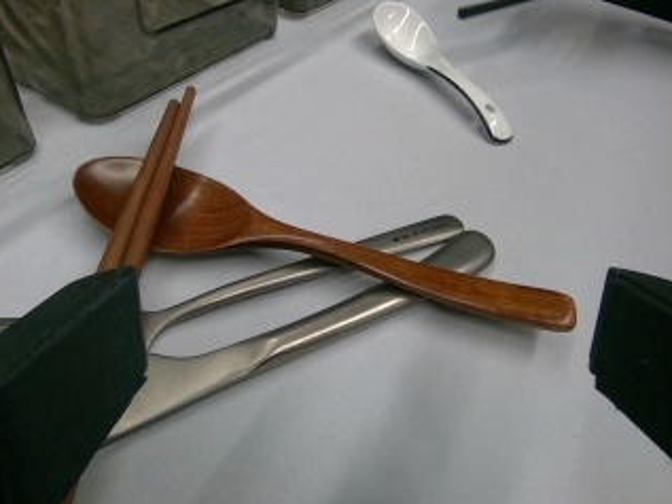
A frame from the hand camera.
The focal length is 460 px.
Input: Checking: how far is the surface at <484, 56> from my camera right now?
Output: 13.2 inches
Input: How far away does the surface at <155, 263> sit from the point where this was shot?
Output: 6.5 inches
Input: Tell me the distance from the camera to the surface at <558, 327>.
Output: 6.2 inches
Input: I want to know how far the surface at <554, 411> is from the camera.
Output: 6.0 inches
